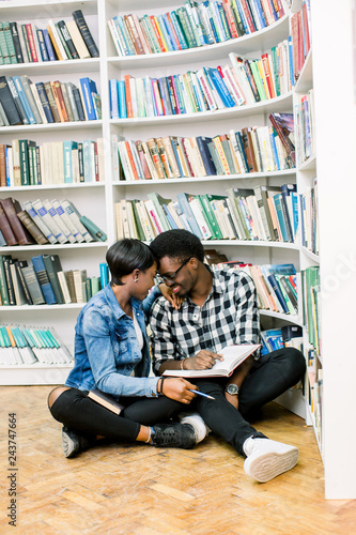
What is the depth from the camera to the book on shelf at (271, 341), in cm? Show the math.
Edges: (270, 329), (270, 352)
Physical size across the view ≈ 11.1 cm
Size in pixels = 352 − 329 = 23 px
Focal length ≈ 570 px
Distance = focal length × physical size / size in pixels = 570 × 11.1 / 23 = 275.1 cm
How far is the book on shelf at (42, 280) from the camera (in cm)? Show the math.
Edges: (36, 256), (51, 304)
Physical size across the view ≈ 29.3 cm
Size in pixels = √((51 − 36)² + (304 − 256)²) = 50 px
Distance = focal length × physical size / size in pixels = 570 × 29.3 / 50 = 334.0 cm
